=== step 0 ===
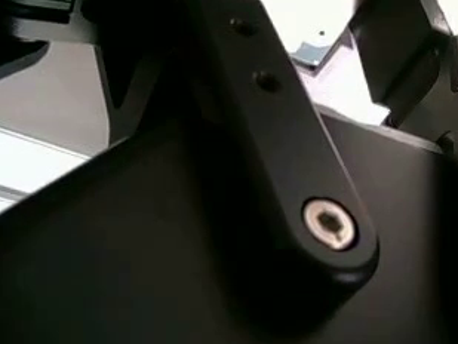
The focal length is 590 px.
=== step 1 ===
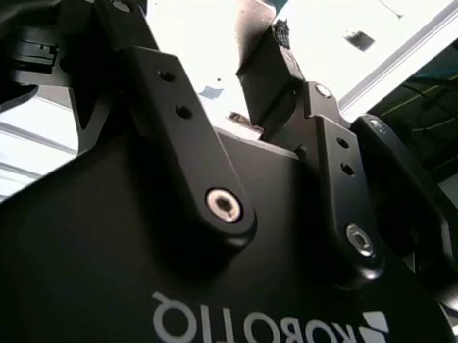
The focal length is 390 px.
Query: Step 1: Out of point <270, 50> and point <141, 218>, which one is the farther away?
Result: Point <270, 50>.
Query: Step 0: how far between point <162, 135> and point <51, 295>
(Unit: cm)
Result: 2.9cm.
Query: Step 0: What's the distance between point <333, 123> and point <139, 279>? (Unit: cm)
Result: 4.2cm.
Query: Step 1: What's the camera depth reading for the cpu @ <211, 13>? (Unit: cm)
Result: 14.2cm.
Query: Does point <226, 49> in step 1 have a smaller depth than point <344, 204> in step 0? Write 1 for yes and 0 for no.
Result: 0
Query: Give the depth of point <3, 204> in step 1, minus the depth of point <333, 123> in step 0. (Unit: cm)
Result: -3.1cm.
